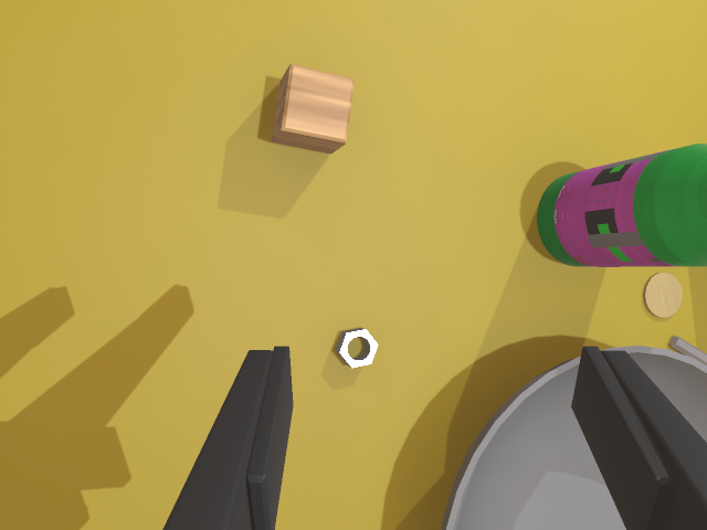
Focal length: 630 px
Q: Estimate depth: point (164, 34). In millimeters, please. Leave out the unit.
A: 267
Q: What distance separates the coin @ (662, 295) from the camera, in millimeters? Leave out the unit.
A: 337
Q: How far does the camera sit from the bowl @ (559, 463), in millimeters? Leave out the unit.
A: 316
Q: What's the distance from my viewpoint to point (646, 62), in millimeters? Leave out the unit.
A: 337
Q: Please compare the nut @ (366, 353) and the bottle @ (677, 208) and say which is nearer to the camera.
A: bottle
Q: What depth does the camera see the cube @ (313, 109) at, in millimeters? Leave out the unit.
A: 256
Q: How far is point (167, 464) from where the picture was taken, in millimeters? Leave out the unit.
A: 266
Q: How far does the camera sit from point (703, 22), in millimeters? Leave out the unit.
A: 348
